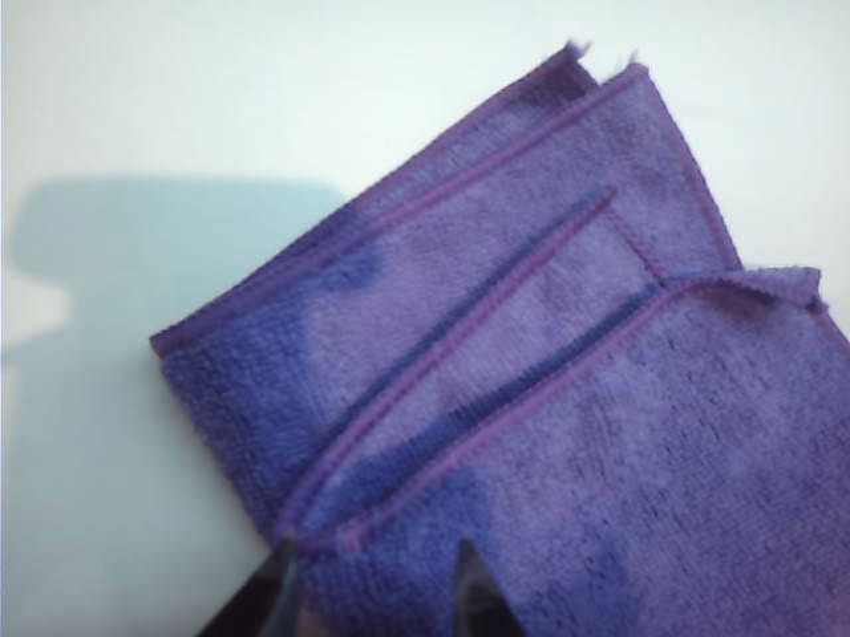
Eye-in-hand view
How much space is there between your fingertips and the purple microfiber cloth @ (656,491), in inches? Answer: 3.5 inches
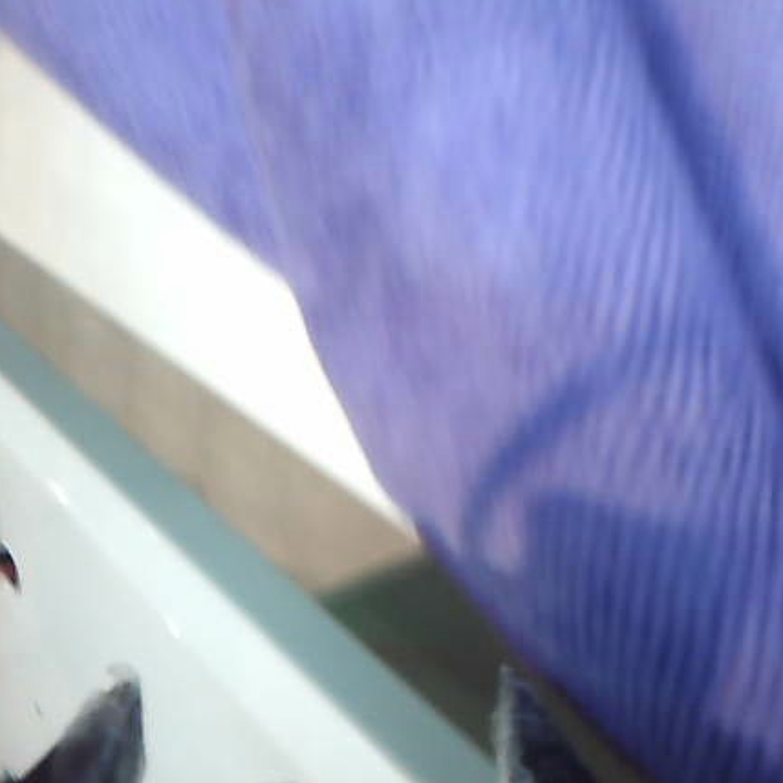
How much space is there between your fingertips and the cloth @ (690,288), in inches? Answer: 2.6 inches
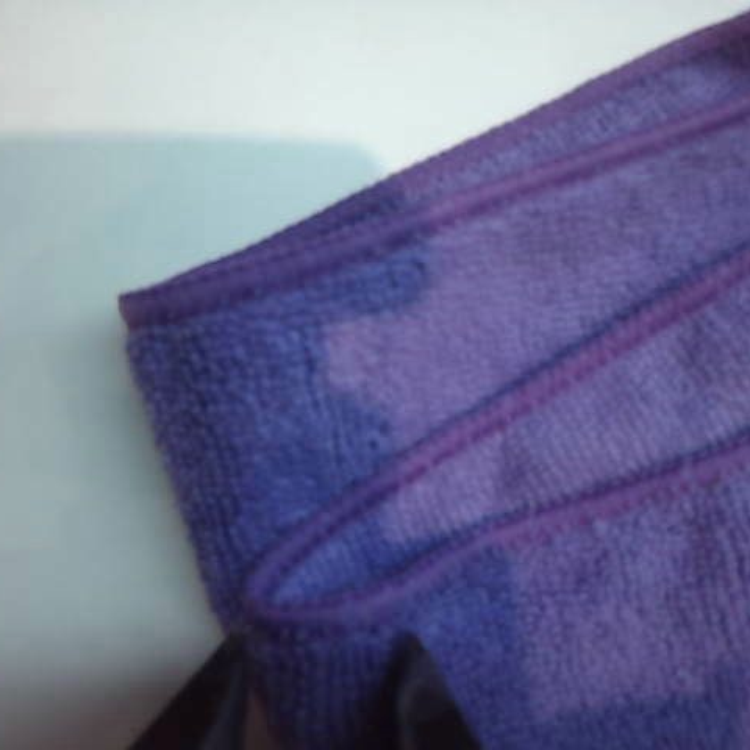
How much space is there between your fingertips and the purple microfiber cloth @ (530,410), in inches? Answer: 2.1 inches
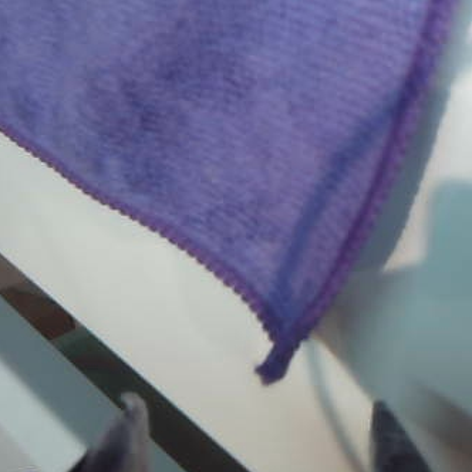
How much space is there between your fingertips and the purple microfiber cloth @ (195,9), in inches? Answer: 2.7 inches
